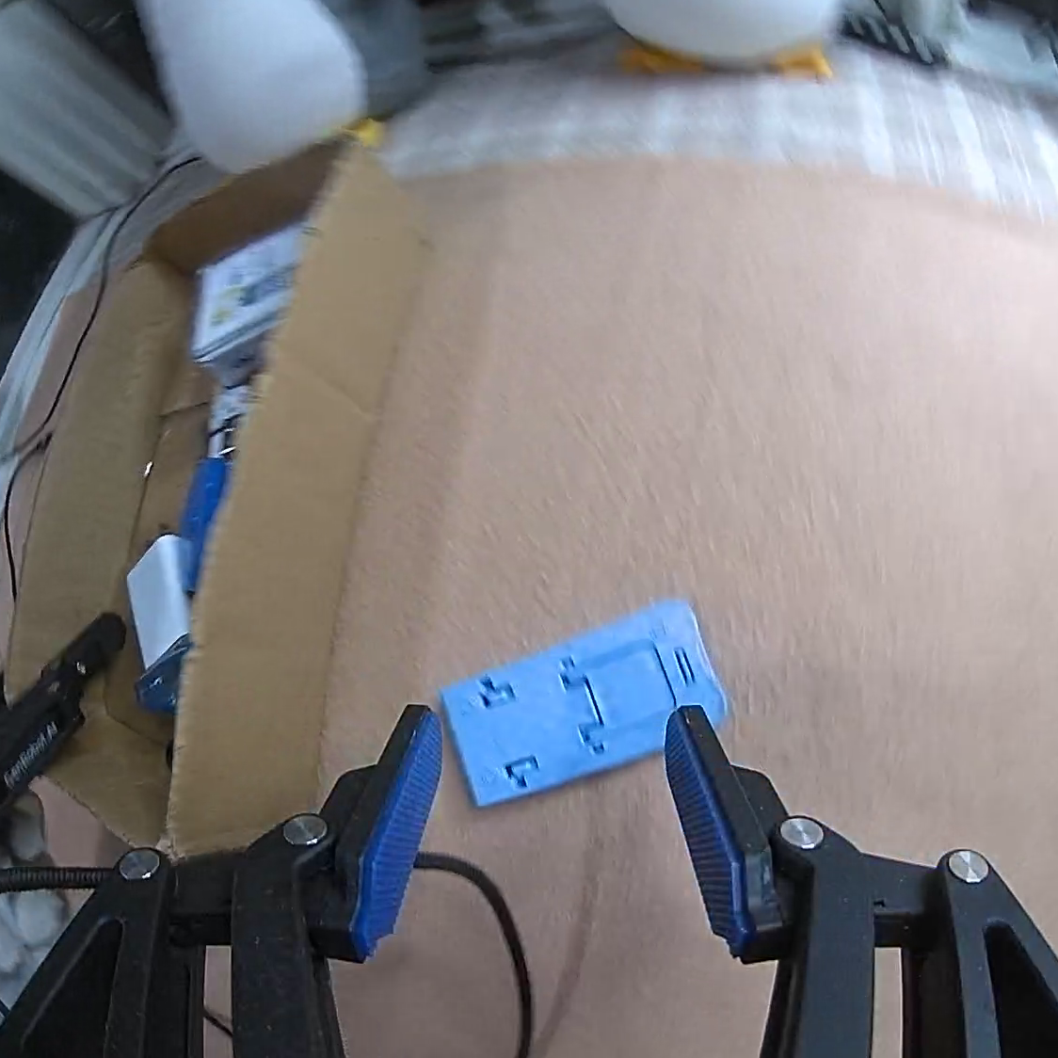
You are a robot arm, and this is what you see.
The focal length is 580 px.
- In the camera view, which way is the flat blue plastic plate at (586, 698) from the box at (324, 481): left or right?
- right
- To get the flat blue plastic plate at (586, 698) to the box at (324, 481), which way does it have to go in the frame: down or up?
- up
- Is the width of the flat blue plastic plate at (586, 698) too great for fingers that open to 3 inches? Answer yes or no.
- no
